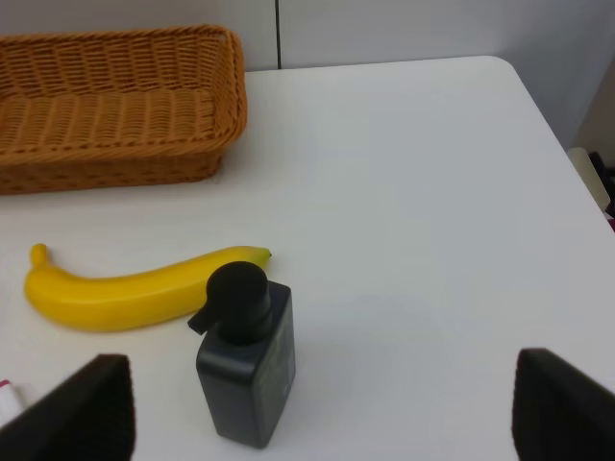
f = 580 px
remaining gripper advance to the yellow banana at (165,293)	0.280 metres.
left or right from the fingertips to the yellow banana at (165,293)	Left.
